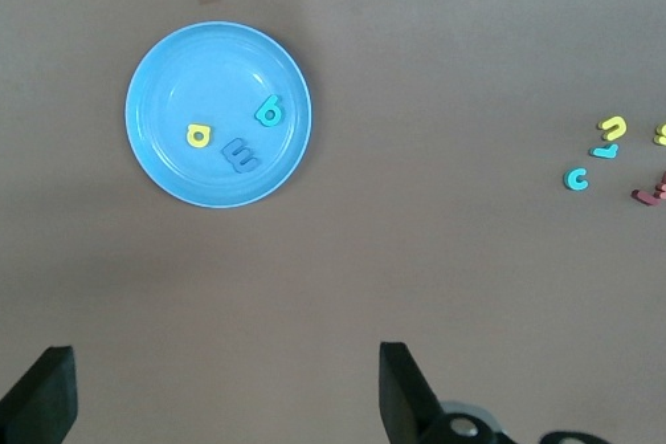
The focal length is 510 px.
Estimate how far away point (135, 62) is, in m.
0.558
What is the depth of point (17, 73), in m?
0.559
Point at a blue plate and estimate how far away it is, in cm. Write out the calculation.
Location: (219, 101)
Opposite edges: (218, 21), (218, 207)
Apparent size = 207 - 21 = 186 px
Real size ≈ 19.8 cm
Distance from the camera = focal length × real size / apparent size = 510 × 19.8 / 186 = 54.3 cm
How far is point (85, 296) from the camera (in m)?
0.602
